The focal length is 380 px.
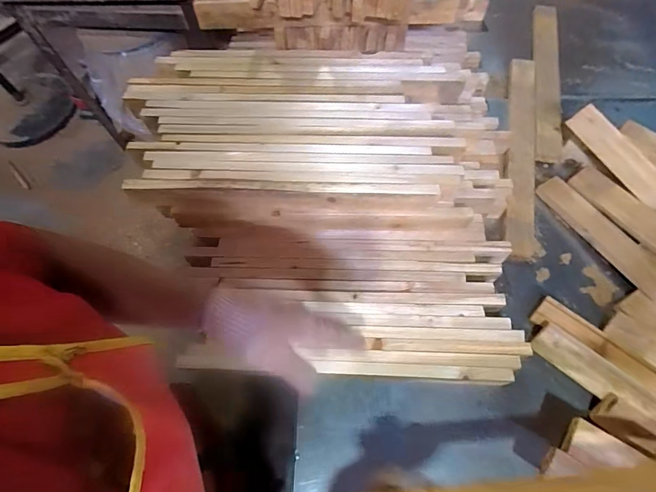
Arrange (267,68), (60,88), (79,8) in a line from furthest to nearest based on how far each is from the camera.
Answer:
(60,88), (79,8), (267,68)

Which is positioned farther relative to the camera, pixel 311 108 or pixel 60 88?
pixel 60 88

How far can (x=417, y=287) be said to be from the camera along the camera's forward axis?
612mm

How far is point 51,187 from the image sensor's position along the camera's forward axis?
6.172 feet

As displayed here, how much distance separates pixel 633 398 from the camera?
539 millimetres

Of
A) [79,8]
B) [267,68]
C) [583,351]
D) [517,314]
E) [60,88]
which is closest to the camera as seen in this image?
[583,351]

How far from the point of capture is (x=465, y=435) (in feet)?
1.87

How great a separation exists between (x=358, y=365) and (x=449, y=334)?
147 mm

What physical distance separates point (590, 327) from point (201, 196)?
2.155 ft

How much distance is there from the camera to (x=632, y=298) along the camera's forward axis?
635 millimetres

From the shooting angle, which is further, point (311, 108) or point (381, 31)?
point (381, 31)

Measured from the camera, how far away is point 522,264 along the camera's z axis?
2.243ft

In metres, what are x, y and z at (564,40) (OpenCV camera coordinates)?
(0.584, -0.509, 0.929)

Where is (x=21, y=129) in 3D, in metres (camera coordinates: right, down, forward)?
(-1.645, -0.627, 2.020)

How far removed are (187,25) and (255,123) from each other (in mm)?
825

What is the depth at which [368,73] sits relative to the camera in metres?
0.69

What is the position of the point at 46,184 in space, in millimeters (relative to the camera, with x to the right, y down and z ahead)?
(-1415, -312, 1890)

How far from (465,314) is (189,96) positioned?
0.61 m

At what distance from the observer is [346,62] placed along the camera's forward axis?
2.316 feet

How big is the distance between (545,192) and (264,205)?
21.27 inches

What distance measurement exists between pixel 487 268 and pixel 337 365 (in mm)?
298

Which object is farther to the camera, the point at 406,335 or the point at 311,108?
the point at 311,108

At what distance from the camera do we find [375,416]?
57.4 cm
